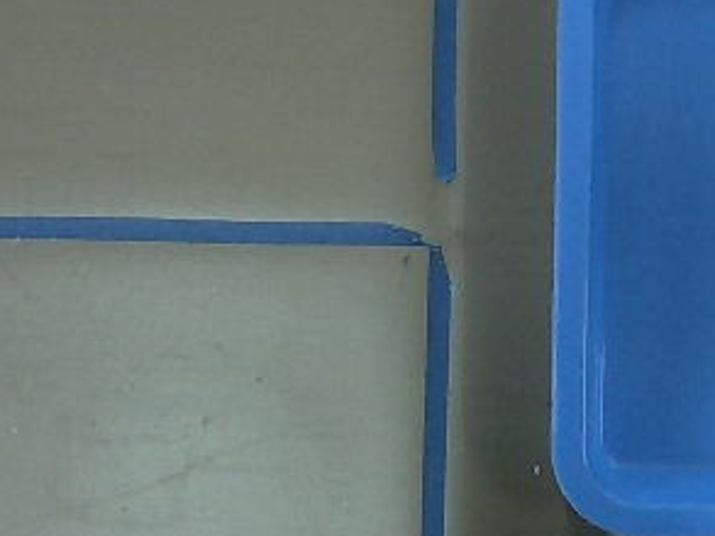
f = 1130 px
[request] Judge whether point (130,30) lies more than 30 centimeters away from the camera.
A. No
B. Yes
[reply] B
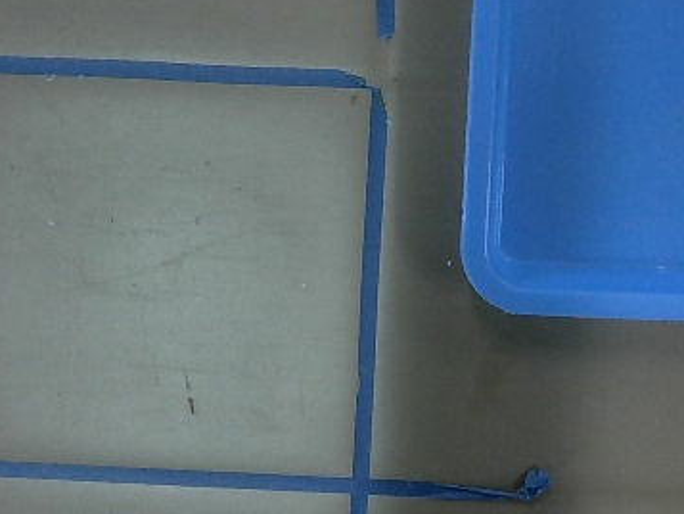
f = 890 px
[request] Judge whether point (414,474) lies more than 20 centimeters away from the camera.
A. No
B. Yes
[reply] B
